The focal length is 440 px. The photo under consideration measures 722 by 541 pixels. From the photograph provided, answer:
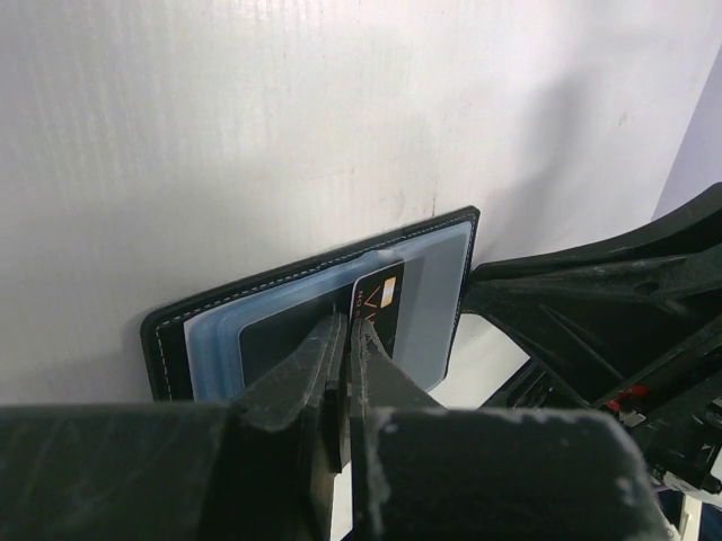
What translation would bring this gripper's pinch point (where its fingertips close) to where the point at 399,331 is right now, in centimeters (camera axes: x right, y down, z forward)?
(1.9, 0.8, 3.8)

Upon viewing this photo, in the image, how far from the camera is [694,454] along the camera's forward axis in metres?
0.363

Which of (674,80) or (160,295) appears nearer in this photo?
(160,295)

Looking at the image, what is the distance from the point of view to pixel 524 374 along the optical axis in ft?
1.297

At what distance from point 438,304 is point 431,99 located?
9.1 cm

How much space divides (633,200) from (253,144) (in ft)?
1.506

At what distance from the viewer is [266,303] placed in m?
0.129

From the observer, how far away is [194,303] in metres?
0.114

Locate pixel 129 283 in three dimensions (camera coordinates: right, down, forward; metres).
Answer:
(-0.055, 0.002, 0.102)

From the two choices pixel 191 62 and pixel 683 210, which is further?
pixel 683 210

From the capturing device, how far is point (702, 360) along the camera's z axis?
7.08 inches

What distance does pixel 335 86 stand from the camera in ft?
0.405

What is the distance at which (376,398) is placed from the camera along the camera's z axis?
0.260 feet

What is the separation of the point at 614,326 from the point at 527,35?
0.132 m

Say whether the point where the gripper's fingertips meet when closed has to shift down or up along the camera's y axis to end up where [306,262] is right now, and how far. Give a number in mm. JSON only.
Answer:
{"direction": "up", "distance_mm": 20}

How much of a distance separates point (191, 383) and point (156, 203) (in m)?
0.050

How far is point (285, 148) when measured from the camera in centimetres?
11.9

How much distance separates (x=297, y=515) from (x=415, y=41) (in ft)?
0.444

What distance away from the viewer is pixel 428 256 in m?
0.183

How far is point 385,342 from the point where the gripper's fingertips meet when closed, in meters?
0.035

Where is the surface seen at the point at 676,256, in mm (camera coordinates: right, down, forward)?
(130, -8, 184)

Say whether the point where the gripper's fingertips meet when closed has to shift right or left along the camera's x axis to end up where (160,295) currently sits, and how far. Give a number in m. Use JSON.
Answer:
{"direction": "left", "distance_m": 0.046}

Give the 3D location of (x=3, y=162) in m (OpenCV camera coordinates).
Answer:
(-0.064, -0.020, 0.077)

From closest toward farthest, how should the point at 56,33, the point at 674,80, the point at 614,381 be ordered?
1. the point at 56,33
2. the point at 614,381
3. the point at 674,80

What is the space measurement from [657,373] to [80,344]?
21.3 centimetres

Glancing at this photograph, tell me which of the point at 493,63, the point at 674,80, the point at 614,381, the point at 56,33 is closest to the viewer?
the point at 56,33

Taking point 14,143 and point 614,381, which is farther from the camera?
point 614,381
